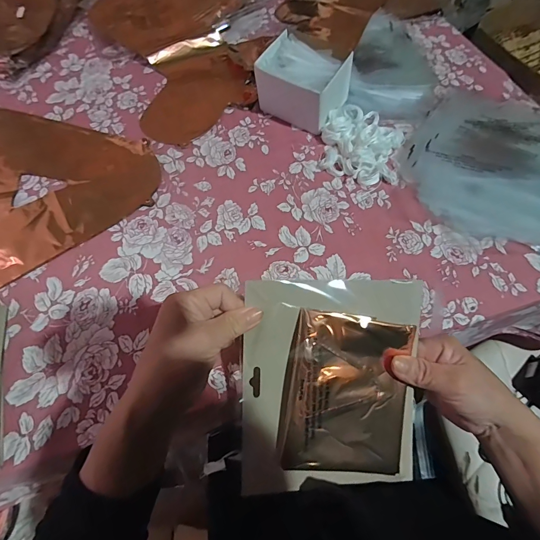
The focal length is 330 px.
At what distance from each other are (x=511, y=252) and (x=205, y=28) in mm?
630

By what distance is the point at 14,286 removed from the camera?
0.402 metres

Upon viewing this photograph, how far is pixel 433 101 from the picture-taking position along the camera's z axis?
55.3 cm

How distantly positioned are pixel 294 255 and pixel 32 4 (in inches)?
30.51

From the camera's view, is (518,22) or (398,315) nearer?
(398,315)

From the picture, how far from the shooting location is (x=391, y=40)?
612 mm

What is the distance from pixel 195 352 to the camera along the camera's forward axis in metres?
0.253

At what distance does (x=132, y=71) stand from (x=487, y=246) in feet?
2.105

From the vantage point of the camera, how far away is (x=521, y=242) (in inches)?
16.43

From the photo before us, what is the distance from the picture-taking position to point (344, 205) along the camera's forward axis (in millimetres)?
454

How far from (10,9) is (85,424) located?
830mm

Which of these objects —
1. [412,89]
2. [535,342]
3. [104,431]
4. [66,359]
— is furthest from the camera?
[535,342]

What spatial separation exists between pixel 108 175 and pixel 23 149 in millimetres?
151

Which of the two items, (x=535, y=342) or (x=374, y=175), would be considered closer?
(x=374, y=175)

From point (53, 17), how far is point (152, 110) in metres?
0.342

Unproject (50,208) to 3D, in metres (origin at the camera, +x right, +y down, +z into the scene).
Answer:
(-0.300, -0.084, 0.454)

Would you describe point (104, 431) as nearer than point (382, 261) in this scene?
Yes

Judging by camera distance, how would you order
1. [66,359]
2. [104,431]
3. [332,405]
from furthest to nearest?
[66,359] → [332,405] → [104,431]

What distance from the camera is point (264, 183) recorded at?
1.562 ft

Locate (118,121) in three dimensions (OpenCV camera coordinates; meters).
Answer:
(-0.246, -0.240, 0.540)

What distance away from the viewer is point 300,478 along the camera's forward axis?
0.303m

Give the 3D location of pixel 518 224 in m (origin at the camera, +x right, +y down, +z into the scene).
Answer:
(0.318, -0.058, 0.426)

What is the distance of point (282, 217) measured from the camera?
0.446 m
